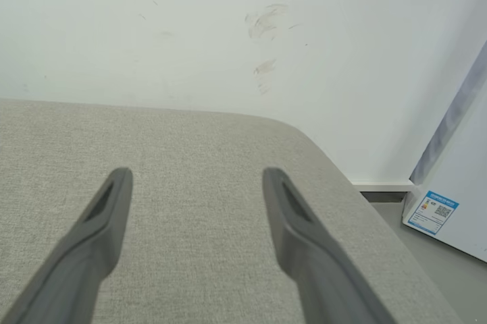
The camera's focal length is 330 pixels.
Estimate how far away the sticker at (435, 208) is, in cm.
80.0
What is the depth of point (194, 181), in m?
0.33
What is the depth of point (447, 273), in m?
0.73
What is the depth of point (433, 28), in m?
0.69
